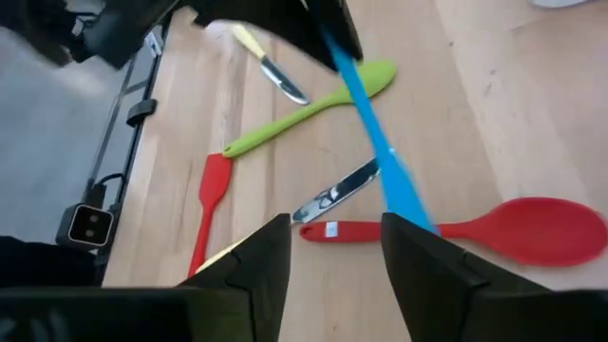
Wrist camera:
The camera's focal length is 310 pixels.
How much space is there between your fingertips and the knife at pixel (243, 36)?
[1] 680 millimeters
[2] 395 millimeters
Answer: 2
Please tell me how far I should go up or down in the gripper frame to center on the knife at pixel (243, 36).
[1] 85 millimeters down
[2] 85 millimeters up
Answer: 2
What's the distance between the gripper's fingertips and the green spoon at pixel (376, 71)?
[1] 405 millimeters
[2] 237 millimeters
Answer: 2
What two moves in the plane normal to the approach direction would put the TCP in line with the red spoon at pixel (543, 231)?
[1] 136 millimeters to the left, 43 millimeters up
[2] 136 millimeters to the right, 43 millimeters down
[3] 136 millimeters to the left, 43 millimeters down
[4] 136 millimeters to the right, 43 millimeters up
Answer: 2
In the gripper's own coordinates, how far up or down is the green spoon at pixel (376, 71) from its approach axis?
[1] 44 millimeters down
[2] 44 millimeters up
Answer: 2
